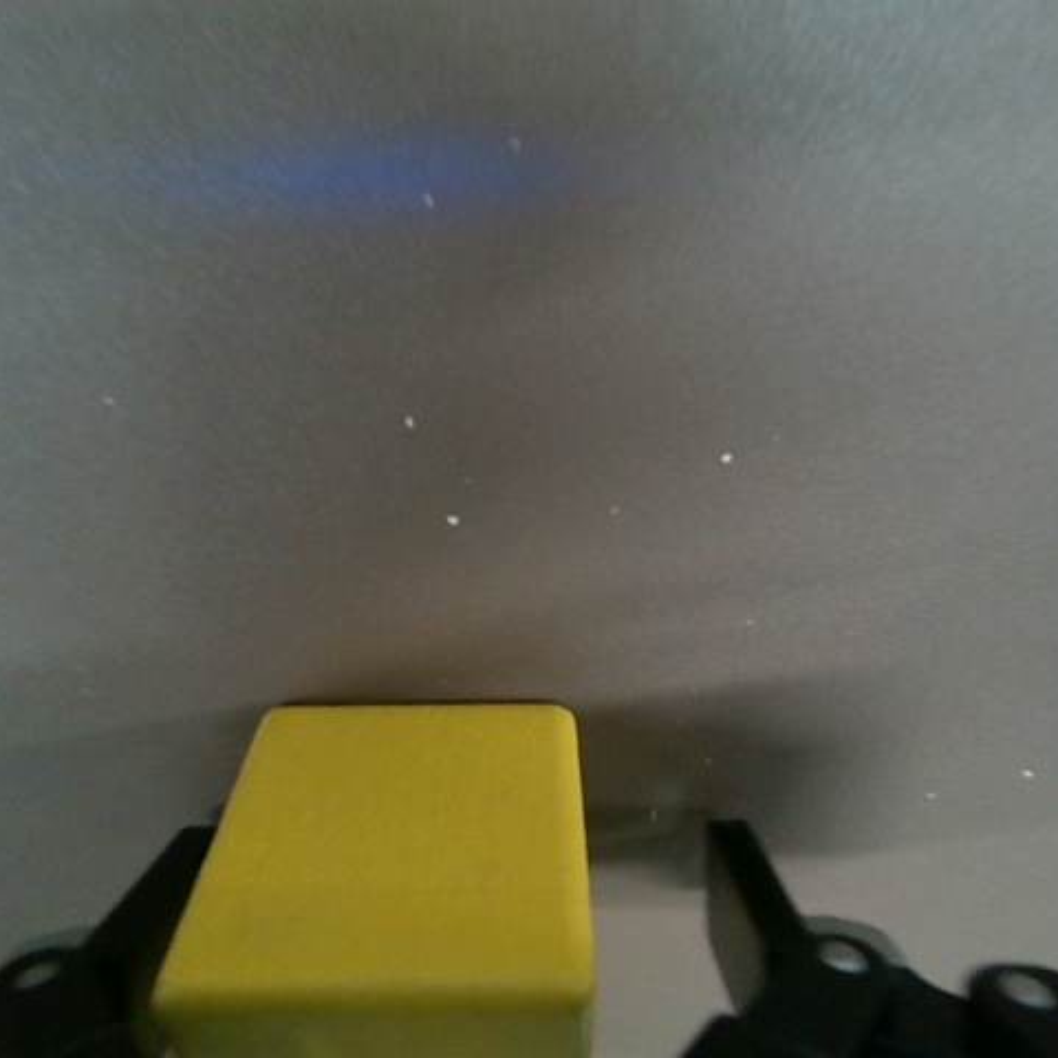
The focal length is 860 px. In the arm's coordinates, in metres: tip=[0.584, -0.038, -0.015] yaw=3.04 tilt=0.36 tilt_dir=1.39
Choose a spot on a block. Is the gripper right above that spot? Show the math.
Block: pixel (397, 860)
Going straight down, the gripper lands at: (467, 842)
Error right in the picture ~ -0.005 m
Error up in the picture ~ 0.037 m (measured parallel to the ground, though from here the point appears below the landing spot)
Picture right, in the arm's axes = (cos(yaw), sin(yaw)) = (cos(3.04), sin(3.04)) = (-0.995, 0.101)
Picture up, in the arm's axes = (-sin(yaw), cos(yaw)) = (-0.101, -0.995)
Move = error right * picture right + error up * picture up = -0.005 * (-0.995, 0.101) + 0.037 * (-0.101, -0.995) = (0.001, -0.037) m
Target = tip + move = (0.584, -0.038) + (0.001, -0.037) = (0.585, -0.075) m
Distance to move = sqrt(0.001**2 + (-0.037)**2) = 0.037 m
Lined up (within 0.02 m)? 0.037 >= 0.02, so no
